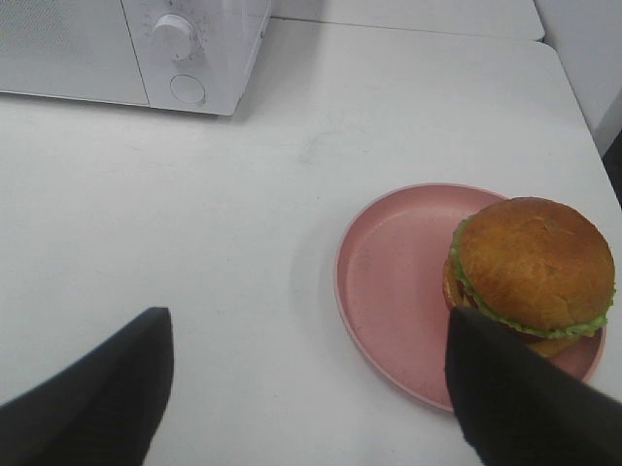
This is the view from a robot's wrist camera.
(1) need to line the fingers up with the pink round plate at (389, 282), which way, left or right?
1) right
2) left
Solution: 1
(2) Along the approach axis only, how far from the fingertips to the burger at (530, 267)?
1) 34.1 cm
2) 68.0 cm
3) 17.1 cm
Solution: 3
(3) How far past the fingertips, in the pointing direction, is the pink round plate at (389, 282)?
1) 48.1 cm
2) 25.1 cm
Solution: 2
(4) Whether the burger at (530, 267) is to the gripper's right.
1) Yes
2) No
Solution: 1
